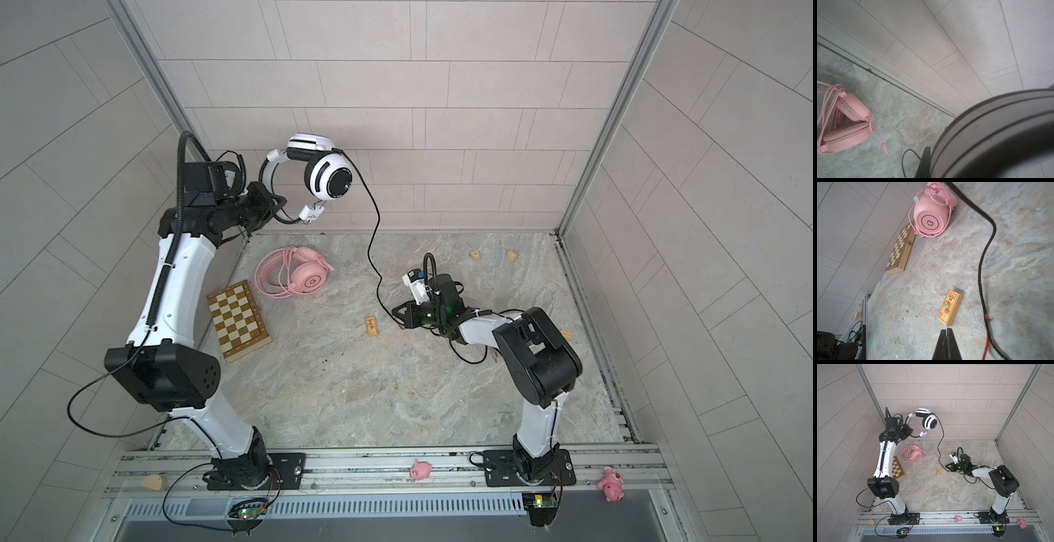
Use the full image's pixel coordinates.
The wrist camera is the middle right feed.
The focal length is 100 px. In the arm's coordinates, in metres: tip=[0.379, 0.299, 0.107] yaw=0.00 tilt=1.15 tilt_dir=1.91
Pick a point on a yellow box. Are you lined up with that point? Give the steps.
Yellow box: at (950, 307)
Spot straight below the gripper: (978, 339)
Error right in the image ≈ -0.041 m
Error up in the image ≈ 0.049 m
Image right, in the arm's axes = (cos(yaw), sin(yaw)) = (cos(0.00), sin(0.00)) = (1.000, 0.000)
Image up, in the arm's axes = (-sin(yaw), cos(yaw)) = (0.000, 1.000)
Move = error right × image right + error up × image up = -0.041 × (1.000, 0.000) + 0.049 × (0.000, 1.000) = (-0.041, 0.049) m
New position = tip + move = (0.379, 0.299) + (-0.041, 0.049) = (0.338, 0.348) m
Distance to move = √((-0.041)² + 0.049²) = 0.064 m
Lined up (within 0.02 m)? 0.064 ≥ 0.02, so no
